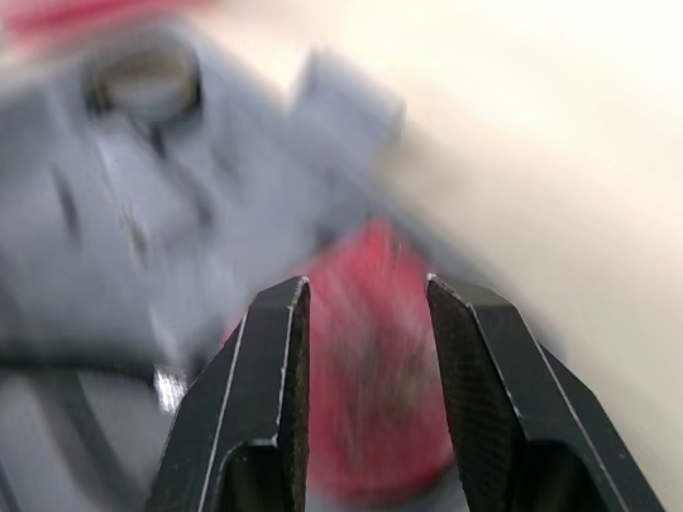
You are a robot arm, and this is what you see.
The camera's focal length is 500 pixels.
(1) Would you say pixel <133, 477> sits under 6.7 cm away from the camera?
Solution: no
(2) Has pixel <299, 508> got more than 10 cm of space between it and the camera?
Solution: no
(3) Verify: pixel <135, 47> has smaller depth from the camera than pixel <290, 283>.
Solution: no
